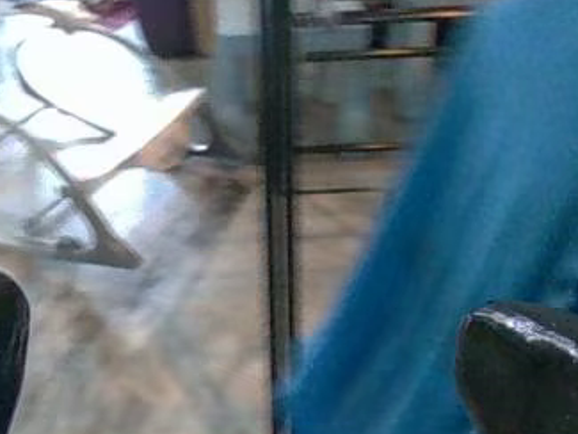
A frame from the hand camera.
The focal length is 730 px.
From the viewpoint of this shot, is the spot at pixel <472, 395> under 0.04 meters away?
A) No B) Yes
A
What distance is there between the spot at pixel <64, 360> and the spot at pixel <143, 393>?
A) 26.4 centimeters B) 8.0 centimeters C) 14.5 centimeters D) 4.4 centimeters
C
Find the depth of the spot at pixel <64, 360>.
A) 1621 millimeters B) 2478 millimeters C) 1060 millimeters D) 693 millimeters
C
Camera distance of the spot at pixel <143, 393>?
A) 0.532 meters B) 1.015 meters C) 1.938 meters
B
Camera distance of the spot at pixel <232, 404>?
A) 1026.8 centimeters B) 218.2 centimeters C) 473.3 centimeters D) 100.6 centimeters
D
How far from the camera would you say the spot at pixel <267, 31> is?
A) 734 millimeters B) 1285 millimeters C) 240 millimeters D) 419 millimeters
A
